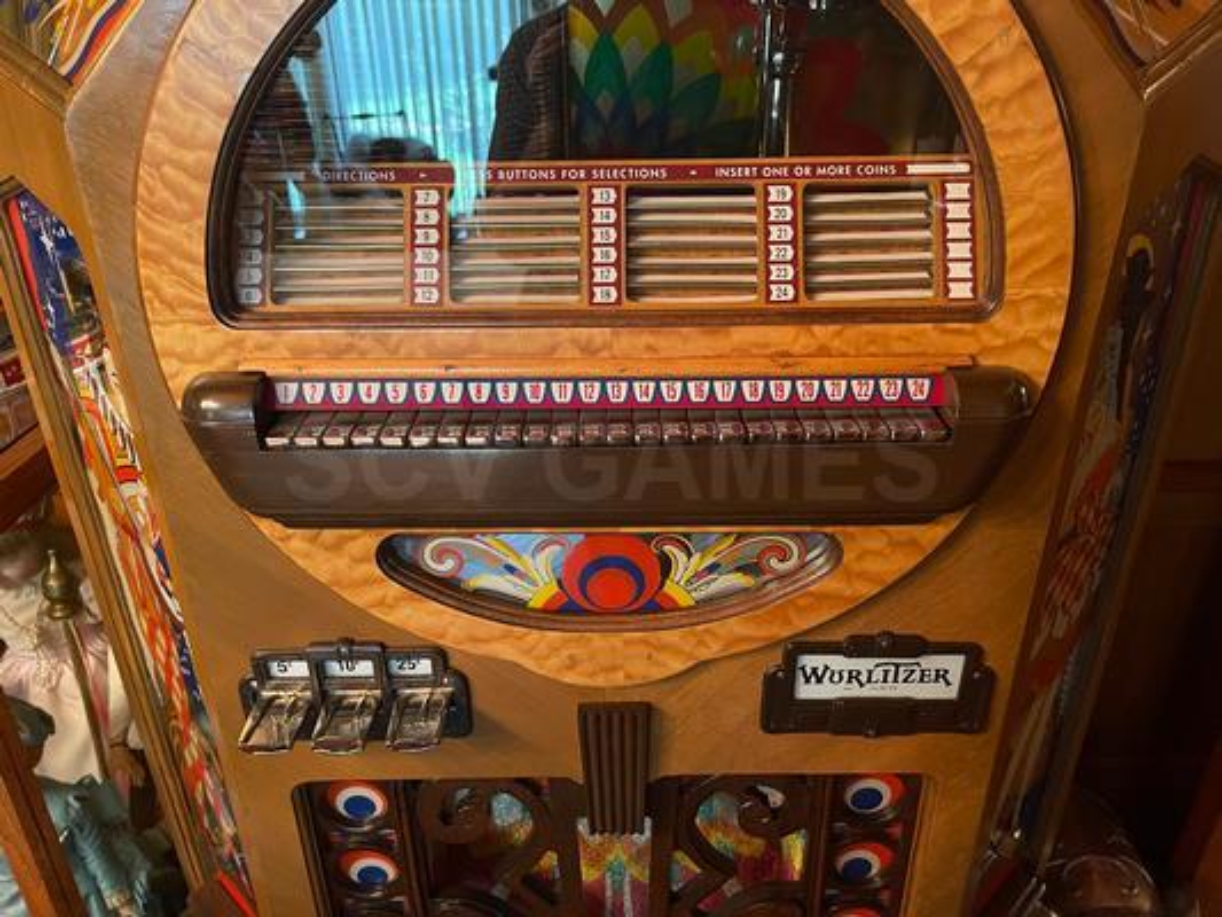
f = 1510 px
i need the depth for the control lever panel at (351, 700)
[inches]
35.0

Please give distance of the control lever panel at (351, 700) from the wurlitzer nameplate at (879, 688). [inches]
12.2

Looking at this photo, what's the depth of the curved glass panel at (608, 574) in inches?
34.2

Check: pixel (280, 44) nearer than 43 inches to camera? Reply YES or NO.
YES

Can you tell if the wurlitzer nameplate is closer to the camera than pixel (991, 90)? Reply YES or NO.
NO

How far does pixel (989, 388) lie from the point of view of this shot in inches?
31.1

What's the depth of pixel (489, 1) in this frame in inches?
31.4

